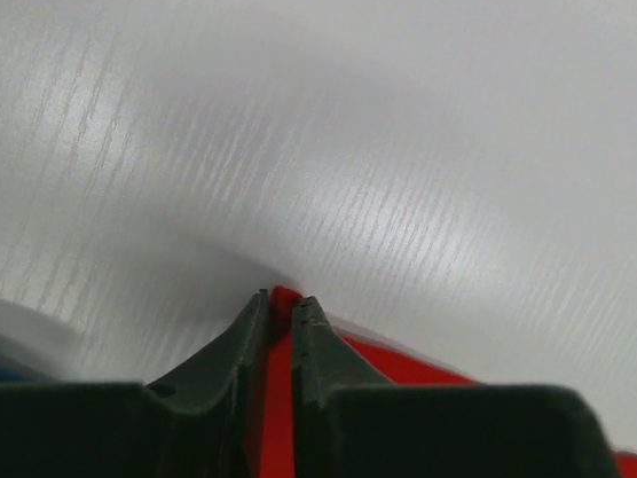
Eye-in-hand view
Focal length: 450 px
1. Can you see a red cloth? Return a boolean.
true
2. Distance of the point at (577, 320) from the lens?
18.8 cm
